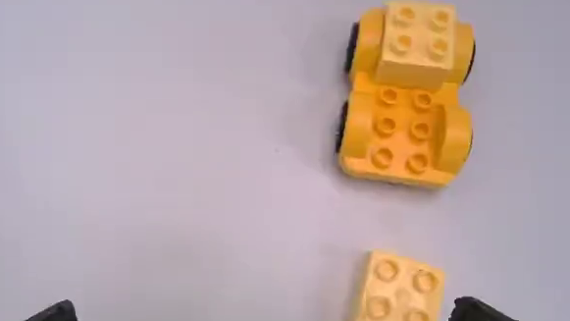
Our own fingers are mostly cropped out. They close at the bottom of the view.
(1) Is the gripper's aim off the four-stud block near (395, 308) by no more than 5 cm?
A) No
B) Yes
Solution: A) No
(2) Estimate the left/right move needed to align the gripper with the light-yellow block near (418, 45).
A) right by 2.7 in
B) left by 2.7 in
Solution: A) right by 2.7 in
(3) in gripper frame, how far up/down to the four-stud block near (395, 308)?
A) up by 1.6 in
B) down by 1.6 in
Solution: B) down by 1.6 in
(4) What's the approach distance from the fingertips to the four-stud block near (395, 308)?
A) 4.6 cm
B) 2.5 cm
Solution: A) 4.6 cm
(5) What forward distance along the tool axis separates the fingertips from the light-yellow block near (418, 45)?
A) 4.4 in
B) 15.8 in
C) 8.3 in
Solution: A) 4.4 in
